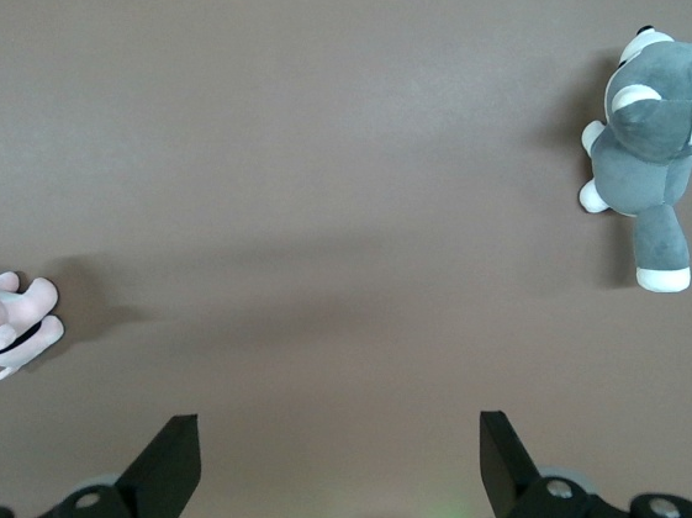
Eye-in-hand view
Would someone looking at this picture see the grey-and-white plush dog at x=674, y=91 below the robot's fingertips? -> No.
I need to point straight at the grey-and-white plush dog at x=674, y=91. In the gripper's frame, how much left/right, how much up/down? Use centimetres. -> Right by 29.1cm; up by 17.0cm.
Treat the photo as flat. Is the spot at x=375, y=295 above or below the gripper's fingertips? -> Above.
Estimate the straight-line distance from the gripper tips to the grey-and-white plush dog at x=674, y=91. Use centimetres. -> 44.5cm.
